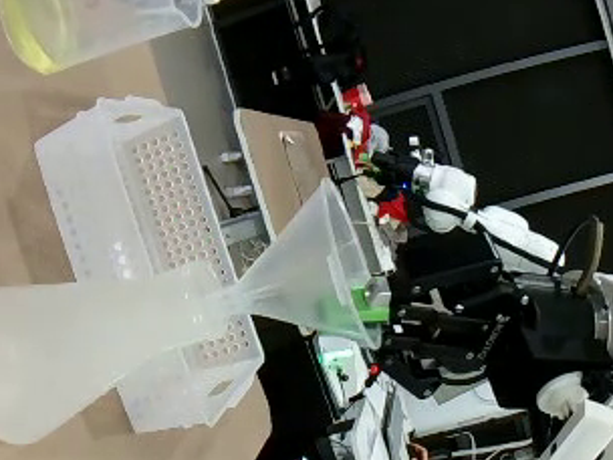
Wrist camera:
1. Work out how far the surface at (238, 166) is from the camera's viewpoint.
Maybe 158.2 inches.
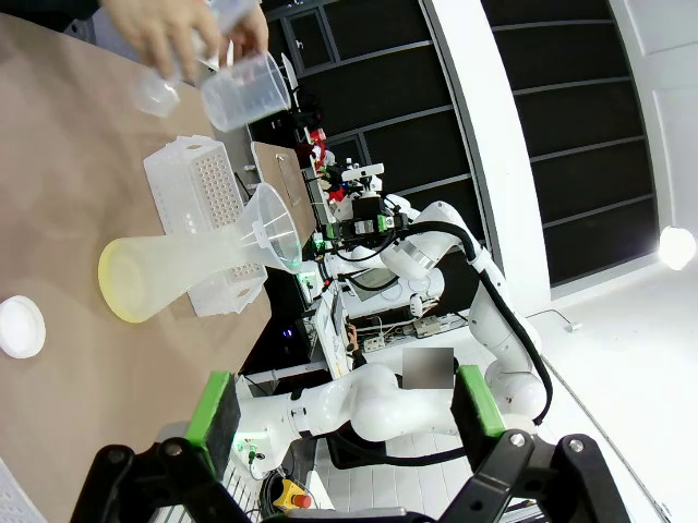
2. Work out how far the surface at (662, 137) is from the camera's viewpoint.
Maybe 159.1 inches.
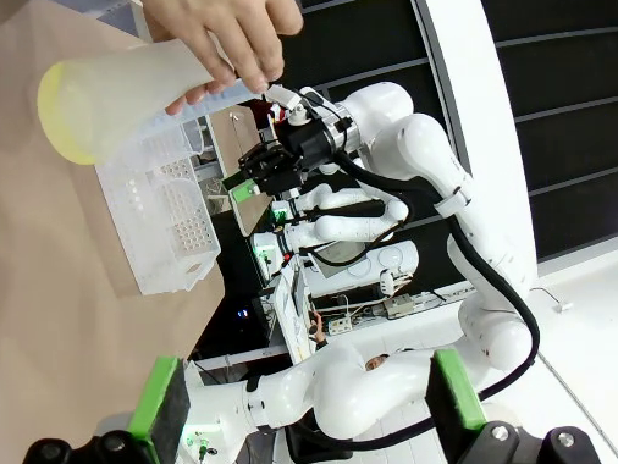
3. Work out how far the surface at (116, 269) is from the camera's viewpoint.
Maybe 21.8 inches.
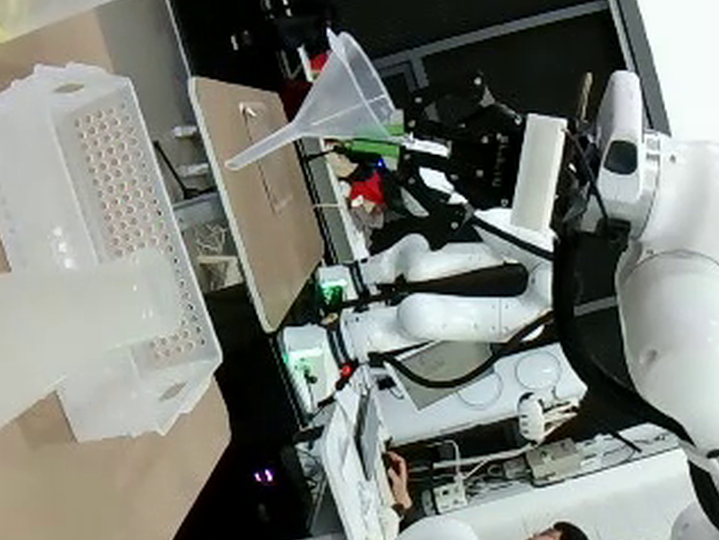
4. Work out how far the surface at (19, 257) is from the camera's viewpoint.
Maybe 22.7 inches.
